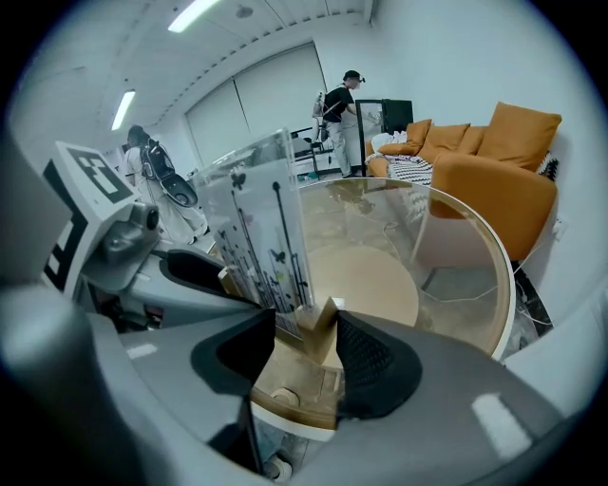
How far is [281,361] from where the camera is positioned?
1.422ft

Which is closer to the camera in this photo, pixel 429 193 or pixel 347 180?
pixel 429 193

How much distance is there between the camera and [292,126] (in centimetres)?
221.7

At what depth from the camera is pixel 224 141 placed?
2.601 m

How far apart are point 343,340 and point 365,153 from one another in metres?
1.936

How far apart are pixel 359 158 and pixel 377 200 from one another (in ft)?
6.559

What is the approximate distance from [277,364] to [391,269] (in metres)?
0.530

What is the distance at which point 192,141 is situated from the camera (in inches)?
104.91

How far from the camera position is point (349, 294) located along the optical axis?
0.433 metres

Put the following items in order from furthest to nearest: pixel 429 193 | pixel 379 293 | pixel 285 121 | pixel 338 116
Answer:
1. pixel 285 121
2. pixel 338 116
3. pixel 379 293
4. pixel 429 193

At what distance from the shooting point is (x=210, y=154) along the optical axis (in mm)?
2838

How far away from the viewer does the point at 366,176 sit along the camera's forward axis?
165.9 centimetres

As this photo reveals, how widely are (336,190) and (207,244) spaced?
1.425 metres

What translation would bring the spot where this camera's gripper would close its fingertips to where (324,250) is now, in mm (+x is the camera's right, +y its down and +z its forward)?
(84, -16, 472)

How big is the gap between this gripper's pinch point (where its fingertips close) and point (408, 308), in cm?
37.9

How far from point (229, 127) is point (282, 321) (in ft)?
12.327

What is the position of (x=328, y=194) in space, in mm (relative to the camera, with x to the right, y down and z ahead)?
(84, -174, 514)

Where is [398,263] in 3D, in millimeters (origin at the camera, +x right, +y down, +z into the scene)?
(310, 75, 428)

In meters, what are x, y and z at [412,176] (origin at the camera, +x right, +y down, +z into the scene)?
(0.557, -0.338, 0.607)

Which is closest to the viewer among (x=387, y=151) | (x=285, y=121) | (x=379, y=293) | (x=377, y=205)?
(x=379, y=293)

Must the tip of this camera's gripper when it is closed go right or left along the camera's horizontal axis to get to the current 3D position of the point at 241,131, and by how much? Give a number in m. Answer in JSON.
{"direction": "left", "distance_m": 1.324}

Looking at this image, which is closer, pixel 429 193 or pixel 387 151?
pixel 429 193

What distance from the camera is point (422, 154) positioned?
0.812m

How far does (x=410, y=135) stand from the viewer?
103.4cm

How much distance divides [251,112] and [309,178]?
1824 millimetres

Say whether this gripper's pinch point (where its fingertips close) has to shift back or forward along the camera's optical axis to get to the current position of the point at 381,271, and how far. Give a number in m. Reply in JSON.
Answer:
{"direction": "forward", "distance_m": 0.337}

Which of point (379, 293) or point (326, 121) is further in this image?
point (326, 121)
